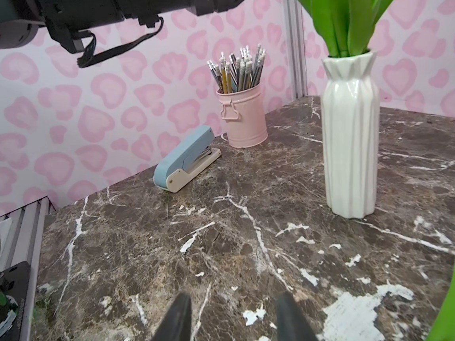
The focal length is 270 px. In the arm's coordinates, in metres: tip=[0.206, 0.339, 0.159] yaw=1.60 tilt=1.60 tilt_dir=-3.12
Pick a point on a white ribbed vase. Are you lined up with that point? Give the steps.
White ribbed vase: at (349, 148)
Spot straight below the gripper: below the image
Gap right in the image ~ 0.116 m
Gap up in the image ~ 0.201 m
Image right, in the arm's axes = (cos(yaw), sin(yaw)) = (cos(1.60), sin(1.60)) = (-0.029, 1.000)
Image up, in the arm's axes = (-sin(yaw), cos(yaw)) = (-1.000, -0.029)
Move = gap right * image right + gap up * image up = 0.116 * (-0.029, 1.000) + 0.201 * (-1.000, -0.029) = (-0.204, 0.110) m
New position = tip + move = (0.206, 0.339) + (-0.204, 0.110) = (0.002, 0.449) m
Distance to move = sqrt((-0.204)**2 + 0.110**2) = 0.232 m
Lined up (within 0.02 m)? 0.232 >= 0.02, so no
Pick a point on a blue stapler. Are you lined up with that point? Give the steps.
Blue stapler: at (185, 160)
Spot straight below the gripper: below the image
Gap right in the image ~ -0.114 m
Gap up in the image ~ 0.372 m
Image right, in the arm's axes = (cos(yaw), sin(yaw)) = (cos(1.60), sin(1.60)) = (-0.029, 1.000)
Image up, in the arm's axes = (-sin(yaw), cos(yaw)) = (-1.000, -0.029)
Move = gap right * image right + gap up * image up = -0.114 * (-0.029, 1.000) + 0.372 * (-1.000, -0.029) = (-0.369, -0.125) m
New position = tip + move = (0.206, 0.339) + (-0.369, -0.125) = (-0.163, 0.214) m
Distance to move = sqrt((-0.369)**2 + (-0.125)**2) = 0.390 m
Lined up (within 0.02 m)? 0.390 >= 0.02, so no
